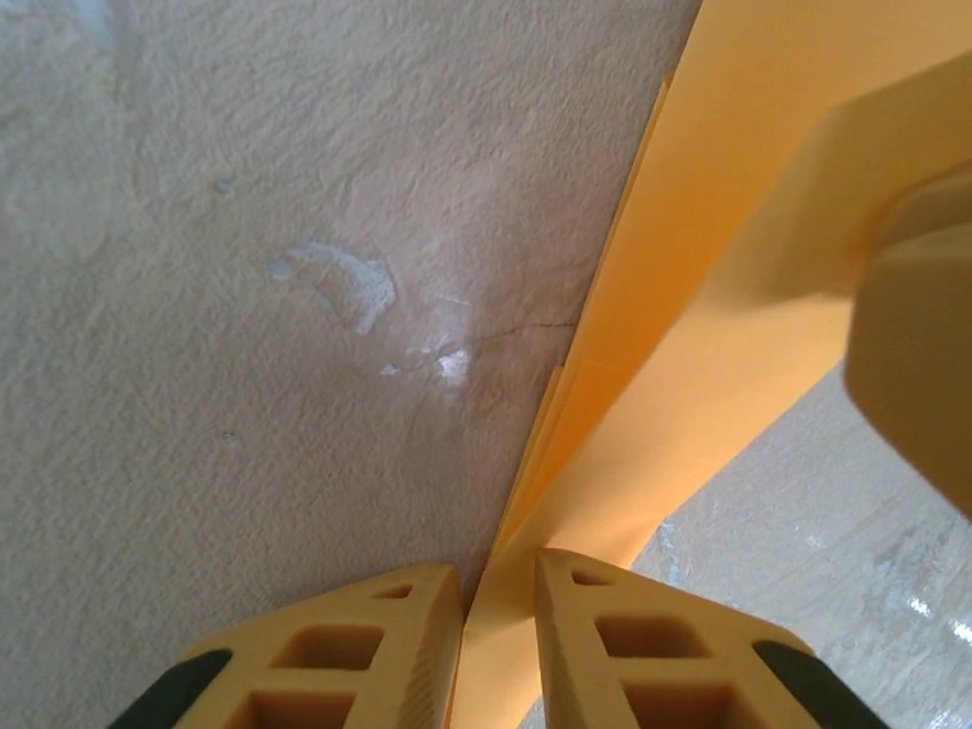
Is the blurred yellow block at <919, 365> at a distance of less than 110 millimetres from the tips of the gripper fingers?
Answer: Yes
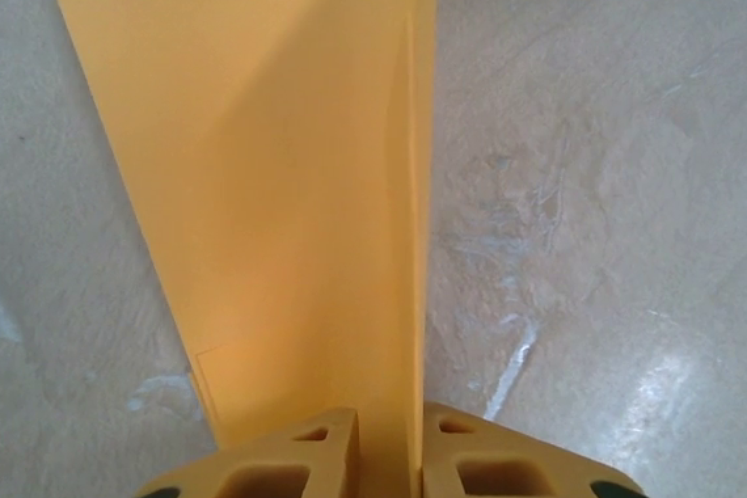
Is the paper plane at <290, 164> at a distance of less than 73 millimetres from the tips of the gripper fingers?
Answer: Yes
